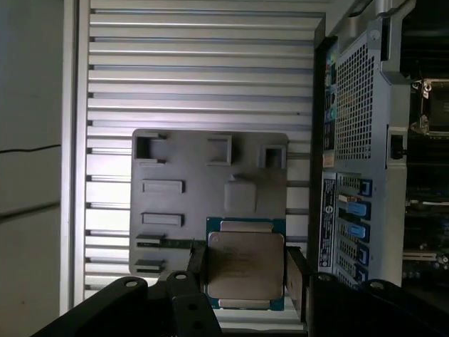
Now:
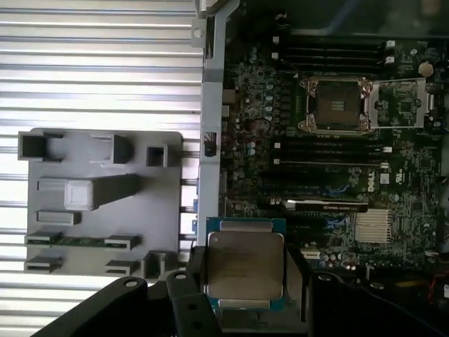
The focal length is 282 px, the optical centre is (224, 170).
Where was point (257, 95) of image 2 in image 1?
hidden
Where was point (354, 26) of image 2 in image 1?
out of view
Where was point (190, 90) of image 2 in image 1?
[297, 92]
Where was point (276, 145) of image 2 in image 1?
hidden
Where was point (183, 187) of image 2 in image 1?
[288, 188]
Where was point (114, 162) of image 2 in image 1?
[230, 163]
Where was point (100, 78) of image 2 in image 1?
[204, 78]
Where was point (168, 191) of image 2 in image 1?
[274, 192]
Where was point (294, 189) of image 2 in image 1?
[410, 190]
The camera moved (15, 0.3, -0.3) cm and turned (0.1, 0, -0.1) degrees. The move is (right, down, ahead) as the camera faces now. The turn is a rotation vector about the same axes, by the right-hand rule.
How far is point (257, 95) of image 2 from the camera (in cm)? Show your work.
Same point in image 1: hidden, so can't triangulate
Depth ≈ 37.3 cm
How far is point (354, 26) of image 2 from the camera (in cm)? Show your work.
Same point in image 1: out of view, so can't triangulate
Depth ≈ 34.9 cm
